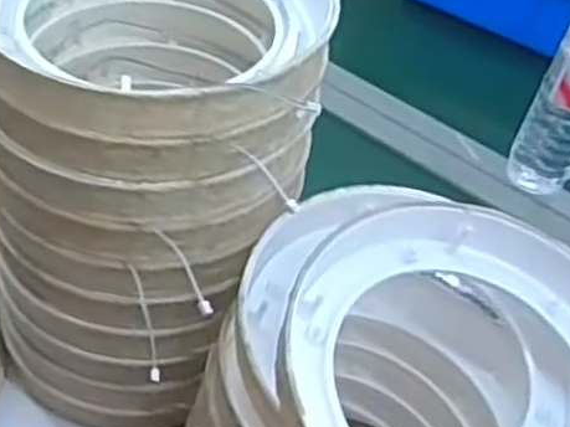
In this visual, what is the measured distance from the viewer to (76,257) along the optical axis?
1.646 ft

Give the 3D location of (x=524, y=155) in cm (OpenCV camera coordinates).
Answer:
(24.7, -5.9, 94.0)

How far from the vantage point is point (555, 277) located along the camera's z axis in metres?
0.53

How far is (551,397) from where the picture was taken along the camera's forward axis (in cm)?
54.4

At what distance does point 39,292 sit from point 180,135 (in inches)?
6.92

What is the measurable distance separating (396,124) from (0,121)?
0.64m

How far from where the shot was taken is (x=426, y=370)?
0.60 meters

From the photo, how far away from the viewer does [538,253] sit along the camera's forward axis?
0.53 m

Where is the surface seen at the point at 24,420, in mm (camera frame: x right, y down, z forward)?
(-201, 159, 620)

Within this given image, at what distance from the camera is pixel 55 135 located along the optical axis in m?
0.46

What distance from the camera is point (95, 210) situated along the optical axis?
0.47 metres

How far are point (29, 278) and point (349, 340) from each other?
23.6cm

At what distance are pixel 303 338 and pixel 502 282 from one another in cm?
14.4

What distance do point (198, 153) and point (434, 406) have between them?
10.52 inches

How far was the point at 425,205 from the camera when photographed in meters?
0.53

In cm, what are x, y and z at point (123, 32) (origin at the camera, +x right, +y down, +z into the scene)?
(-12.0, -13.2, 61.5)

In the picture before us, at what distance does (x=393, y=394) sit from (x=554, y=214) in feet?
1.28

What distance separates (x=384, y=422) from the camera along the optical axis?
2.068ft
